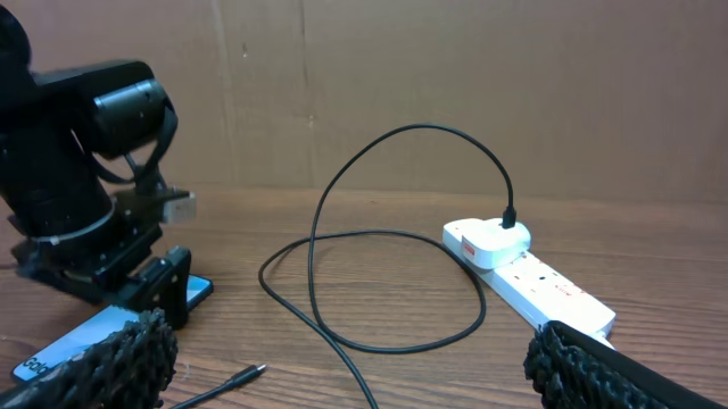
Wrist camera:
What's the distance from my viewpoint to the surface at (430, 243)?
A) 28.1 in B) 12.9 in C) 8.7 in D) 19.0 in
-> D)
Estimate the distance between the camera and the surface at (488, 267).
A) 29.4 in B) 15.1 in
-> B)
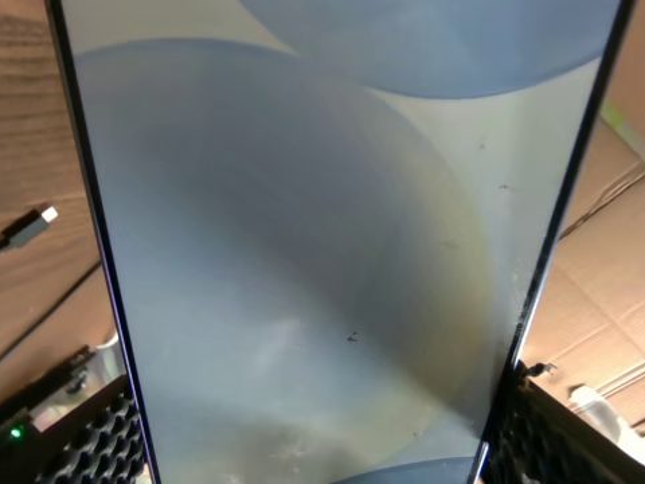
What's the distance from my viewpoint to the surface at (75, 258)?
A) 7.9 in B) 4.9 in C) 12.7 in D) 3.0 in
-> C)
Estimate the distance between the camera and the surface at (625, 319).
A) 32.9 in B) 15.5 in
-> A)
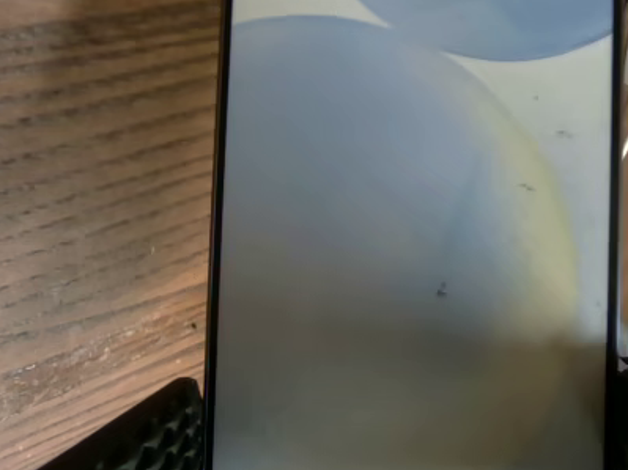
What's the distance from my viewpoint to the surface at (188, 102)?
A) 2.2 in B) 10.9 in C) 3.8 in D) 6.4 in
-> D)
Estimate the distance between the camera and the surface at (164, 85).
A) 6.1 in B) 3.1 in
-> A)
